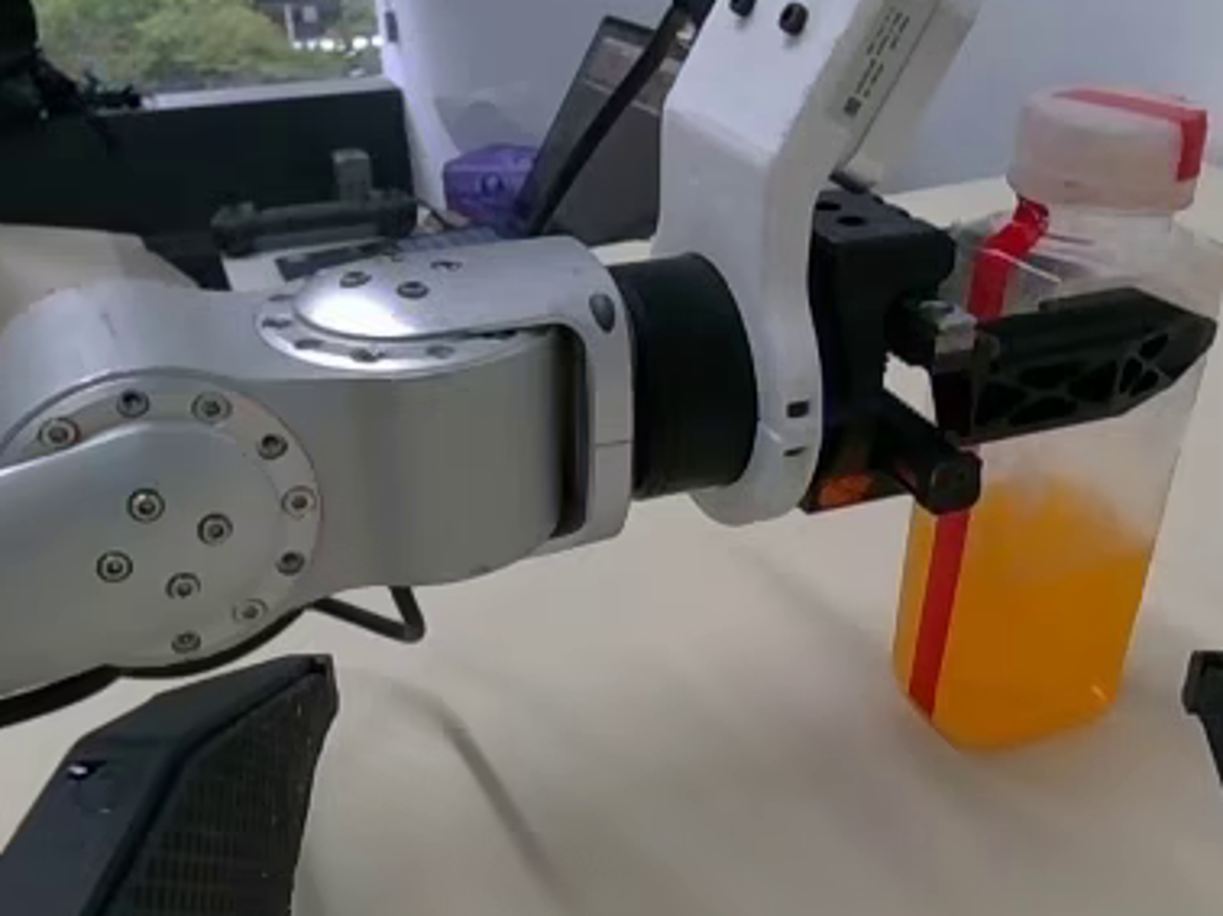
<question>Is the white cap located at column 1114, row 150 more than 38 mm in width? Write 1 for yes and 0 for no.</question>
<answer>0</answer>
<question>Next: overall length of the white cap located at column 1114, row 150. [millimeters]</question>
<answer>Roughly 39 mm</answer>
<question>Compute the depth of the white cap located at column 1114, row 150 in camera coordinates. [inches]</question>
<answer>Roughly 10.5 in</answer>
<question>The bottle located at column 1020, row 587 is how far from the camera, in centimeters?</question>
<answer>Roughly 32.1 cm</answer>
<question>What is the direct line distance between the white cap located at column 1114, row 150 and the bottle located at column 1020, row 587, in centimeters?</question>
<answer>Roughly 10.8 cm</answer>
